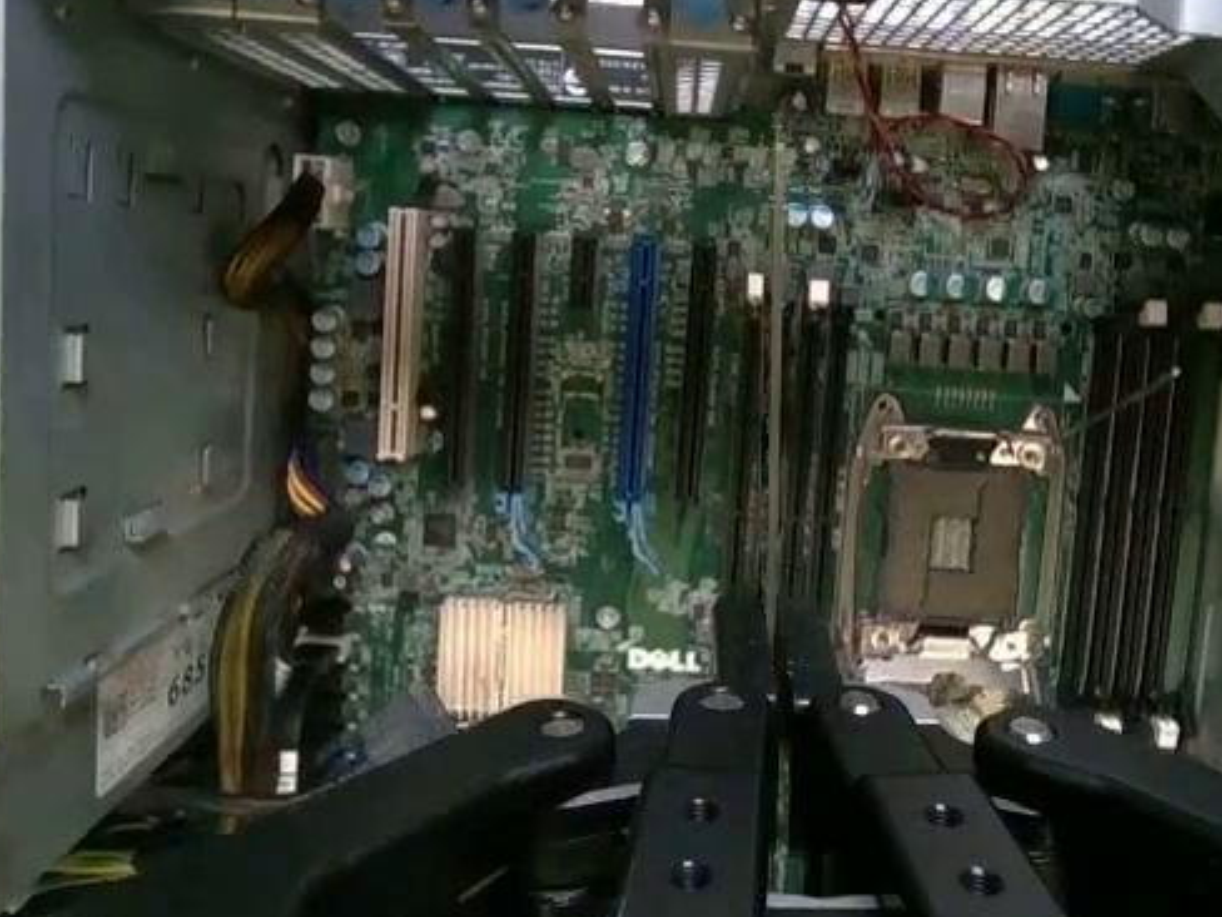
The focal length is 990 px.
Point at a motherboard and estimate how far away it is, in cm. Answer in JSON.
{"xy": [642, 364], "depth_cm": 34.1}
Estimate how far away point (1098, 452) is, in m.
0.35
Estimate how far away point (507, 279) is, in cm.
34.5
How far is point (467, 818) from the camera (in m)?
0.09
